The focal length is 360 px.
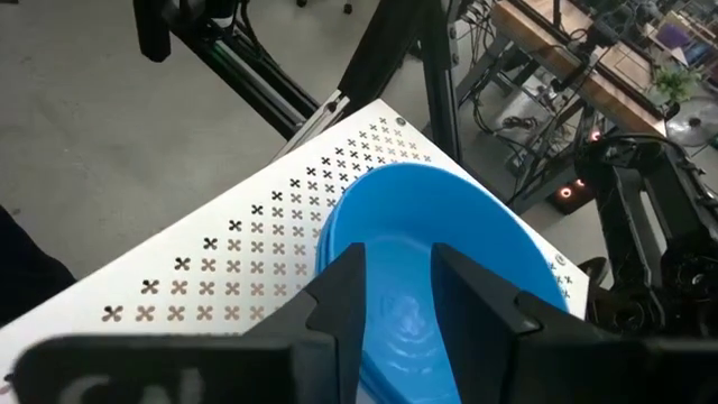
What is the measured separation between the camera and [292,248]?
0.20 metres

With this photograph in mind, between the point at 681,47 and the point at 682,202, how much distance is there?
1715 mm

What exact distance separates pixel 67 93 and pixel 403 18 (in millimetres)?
1435

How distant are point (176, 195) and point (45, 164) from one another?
372mm

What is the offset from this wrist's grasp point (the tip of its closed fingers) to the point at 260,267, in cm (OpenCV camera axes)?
(-6.0, 1.4, 7.5)

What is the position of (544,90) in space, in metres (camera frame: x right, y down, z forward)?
(1.347, -0.823, 2.631)

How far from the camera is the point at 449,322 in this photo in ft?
0.29

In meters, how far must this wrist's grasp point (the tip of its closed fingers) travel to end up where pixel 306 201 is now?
0.12

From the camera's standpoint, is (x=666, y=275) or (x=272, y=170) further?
(x=666, y=275)

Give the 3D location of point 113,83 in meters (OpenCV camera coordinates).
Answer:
(-0.933, -0.456, 1.370)

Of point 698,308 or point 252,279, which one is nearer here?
point 252,279

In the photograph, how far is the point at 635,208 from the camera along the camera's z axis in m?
0.40

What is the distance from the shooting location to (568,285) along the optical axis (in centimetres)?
28.2

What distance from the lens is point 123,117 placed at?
4.298 feet

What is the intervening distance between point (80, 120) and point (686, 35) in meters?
2.37

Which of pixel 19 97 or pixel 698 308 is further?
pixel 19 97

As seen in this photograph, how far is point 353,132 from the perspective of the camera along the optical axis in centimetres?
28.0

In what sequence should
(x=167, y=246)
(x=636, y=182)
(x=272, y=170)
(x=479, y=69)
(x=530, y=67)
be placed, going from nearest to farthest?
(x=167, y=246) → (x=272, y=170) → (x=636, y=182) → (x=479, y=69) → (x=530, y=67)

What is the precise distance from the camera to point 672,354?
3.4 cm

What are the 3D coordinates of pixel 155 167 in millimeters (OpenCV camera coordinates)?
(-706, -124, 1253)

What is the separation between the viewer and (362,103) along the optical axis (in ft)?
1.25

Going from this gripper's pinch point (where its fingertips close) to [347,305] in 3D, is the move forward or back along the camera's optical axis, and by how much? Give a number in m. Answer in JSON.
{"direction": "back", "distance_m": 0.031}

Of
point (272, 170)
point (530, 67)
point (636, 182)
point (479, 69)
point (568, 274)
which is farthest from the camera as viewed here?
point (530, 67)

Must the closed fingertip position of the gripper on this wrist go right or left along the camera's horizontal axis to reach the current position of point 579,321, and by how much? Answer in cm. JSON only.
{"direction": "right", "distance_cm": 2.7}

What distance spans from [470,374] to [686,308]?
1.123 feet

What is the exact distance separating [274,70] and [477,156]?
154.4cm

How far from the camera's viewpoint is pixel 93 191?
1114 mm
